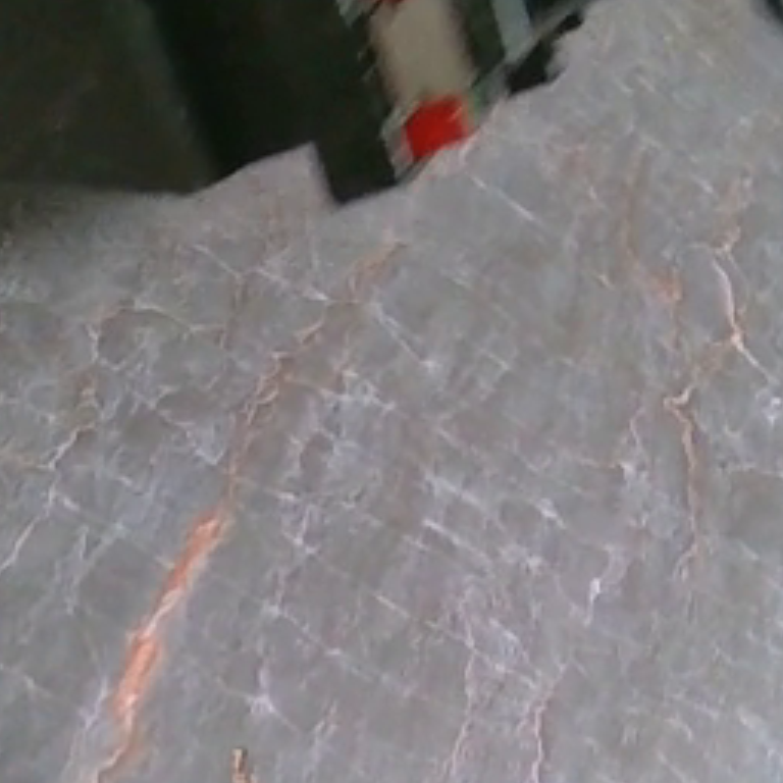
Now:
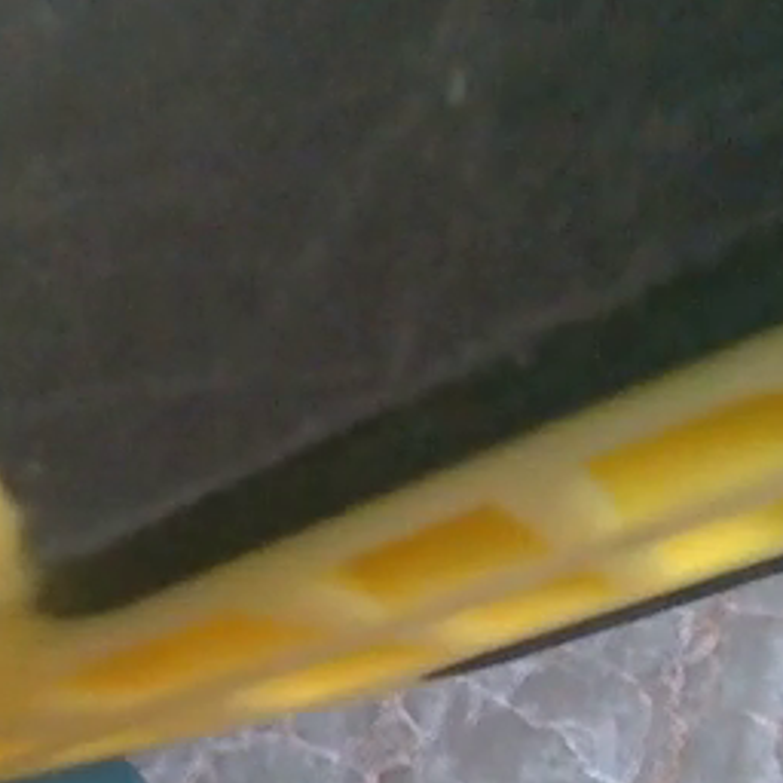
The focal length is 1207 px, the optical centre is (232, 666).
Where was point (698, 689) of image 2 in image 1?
[263, 418]
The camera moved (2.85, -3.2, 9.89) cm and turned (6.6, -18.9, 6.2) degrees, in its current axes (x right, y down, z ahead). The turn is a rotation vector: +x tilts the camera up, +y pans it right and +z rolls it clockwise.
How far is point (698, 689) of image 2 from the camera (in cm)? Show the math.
Same point in image 1: (263, 418)
Lens distortion: small
Corrected for the turn = (263, 418) rotated by (-6.6, 18.9, -6.2) degrees = (654, 526)
Parallax in y = 526 - 689 = -163 px
Pixels from centre = 526 - 666 = -140 px
Depth = (focal length * move down - pixels from centre * move ahead) / parallax = (1207 * (-3.2) - (-140) * 9.89) / (-163) = (-3862.4 - (-1384.6)) / (-163) = -2477.8 / (-163) = 15.2 cm
